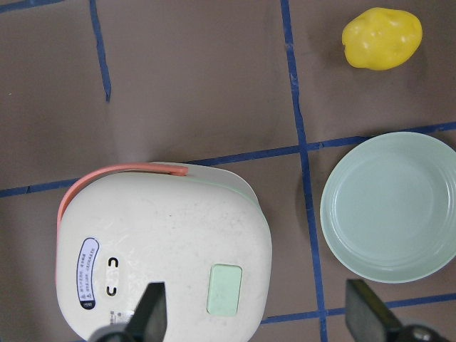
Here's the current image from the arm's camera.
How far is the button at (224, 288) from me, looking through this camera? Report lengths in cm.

about 27.6 centimeters

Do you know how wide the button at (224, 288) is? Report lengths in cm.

about 2.6 centimeters

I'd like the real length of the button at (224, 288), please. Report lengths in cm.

about 4.6 centimeters

